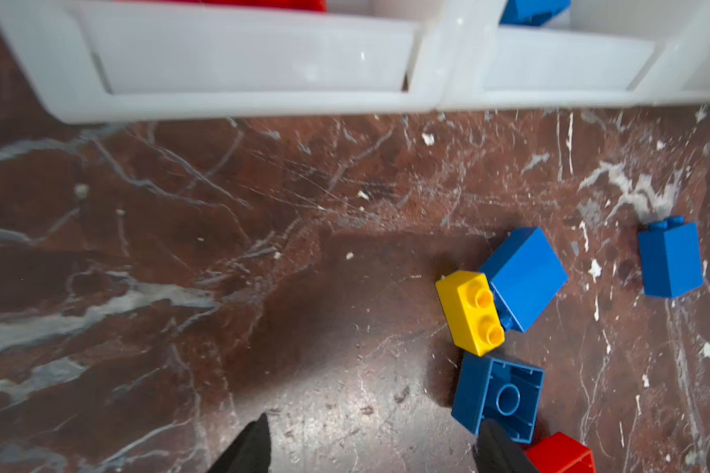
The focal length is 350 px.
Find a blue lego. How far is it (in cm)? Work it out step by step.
Pixel: (499, 387)
Edges: (456, 390), (538, 406)
Span in the image = √((538 − 456)² + (406 − 390)²) = 84 px
Real span ≈ 3.8 cm
Depth = focal length × real span / span in the image = 350 × 3.8 / 84 = 15.8 cm
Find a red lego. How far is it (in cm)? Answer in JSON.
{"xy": [561, 457], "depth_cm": 17.0}
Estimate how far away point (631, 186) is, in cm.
21.4
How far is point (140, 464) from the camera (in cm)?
12.4
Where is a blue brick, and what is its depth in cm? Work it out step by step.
Pixel: (523, 269)
Edges: (493, 253), (549, 302)
Span in the image = √((549 − 493)² + (302 − 253)²) = 74 px
Real span ≈ 3.6 cm
Depth = focal length × real span / span in the image = 350 × 3.6 / 74 = 17.0 cm
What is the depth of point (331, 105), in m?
0.117
